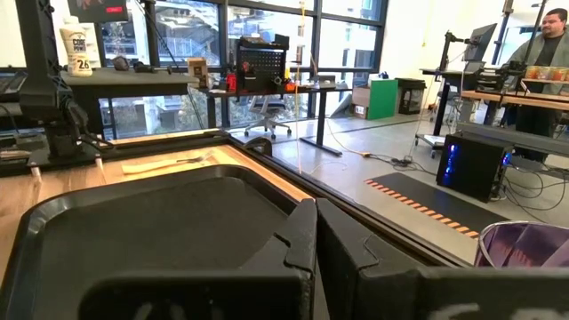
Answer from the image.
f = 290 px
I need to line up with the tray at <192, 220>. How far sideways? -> Left: 160 mm
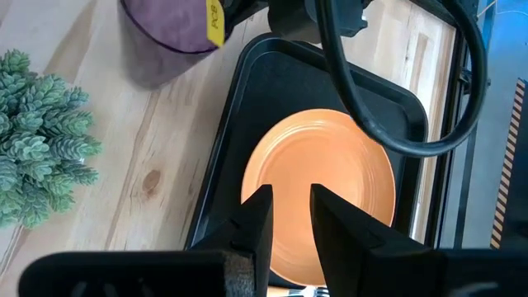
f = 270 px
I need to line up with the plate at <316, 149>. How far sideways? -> Right: 62 mm
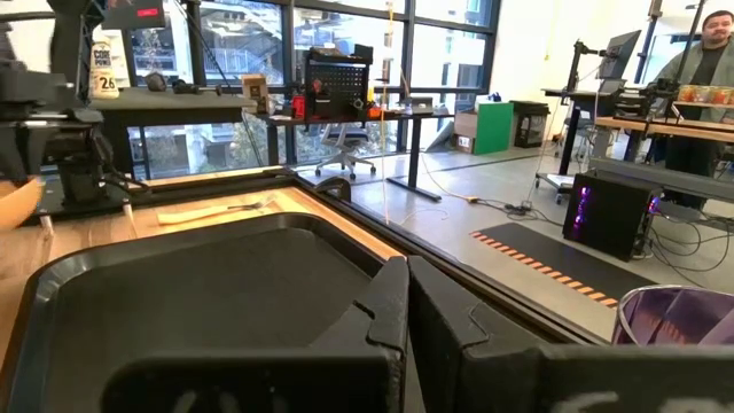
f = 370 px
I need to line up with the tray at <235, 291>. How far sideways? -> Left: 170 mm
